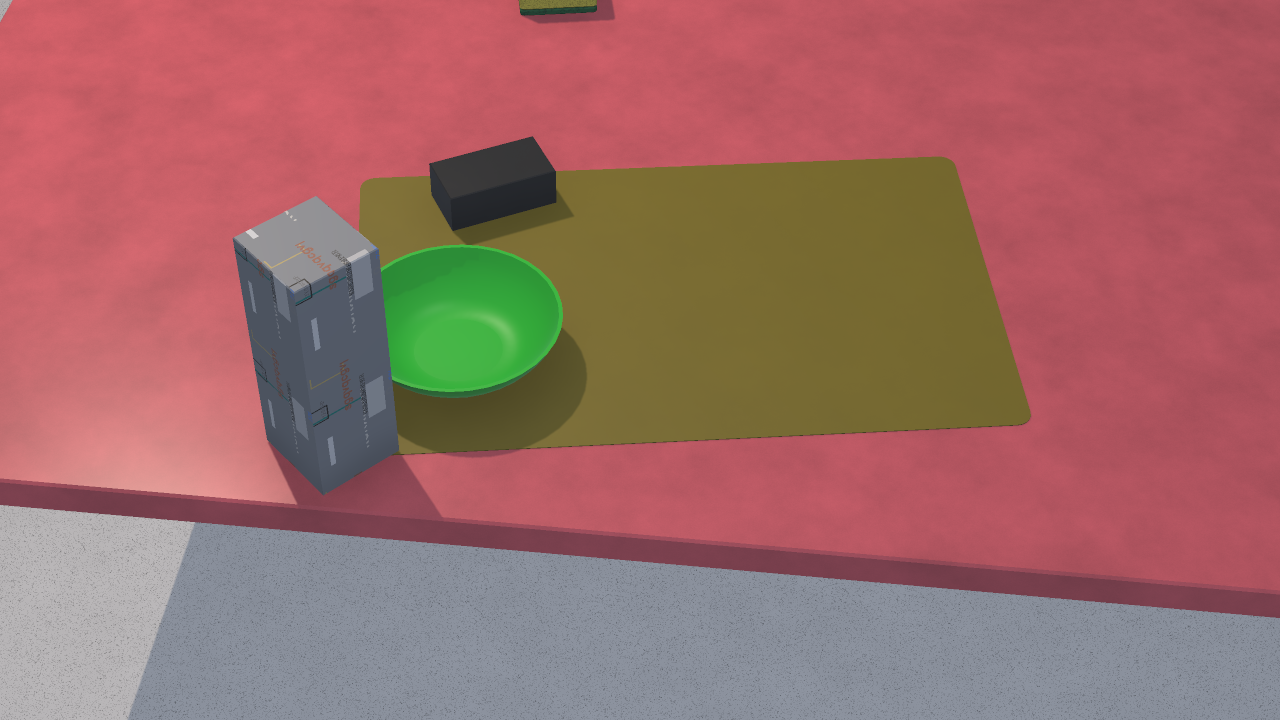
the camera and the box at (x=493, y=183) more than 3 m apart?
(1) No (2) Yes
1
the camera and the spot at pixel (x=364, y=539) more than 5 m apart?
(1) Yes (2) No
2
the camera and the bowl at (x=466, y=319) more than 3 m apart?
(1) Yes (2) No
2
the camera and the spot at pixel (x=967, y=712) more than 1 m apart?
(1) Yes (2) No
1
